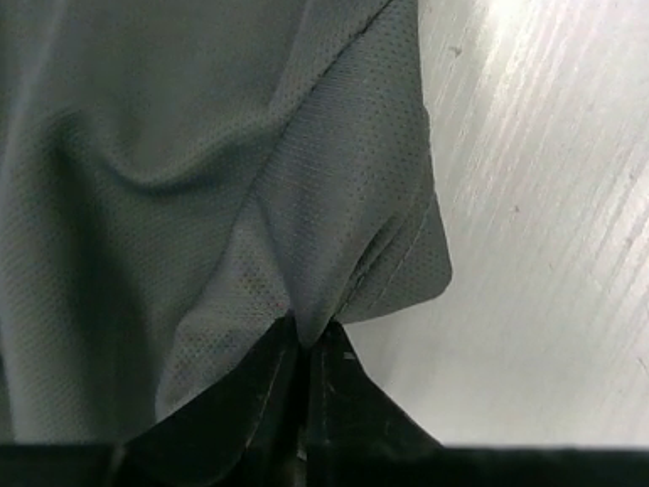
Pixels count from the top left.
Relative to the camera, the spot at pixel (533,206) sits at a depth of 14.5 centimetres.
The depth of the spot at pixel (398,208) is 13.6 centimetres.
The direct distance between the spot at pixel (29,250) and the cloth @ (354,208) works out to 7.6 centimetres.
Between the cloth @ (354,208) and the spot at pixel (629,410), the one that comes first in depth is the cloth @ (354,208).
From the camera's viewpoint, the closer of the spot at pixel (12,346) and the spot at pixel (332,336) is the spot at pixel (332,336).
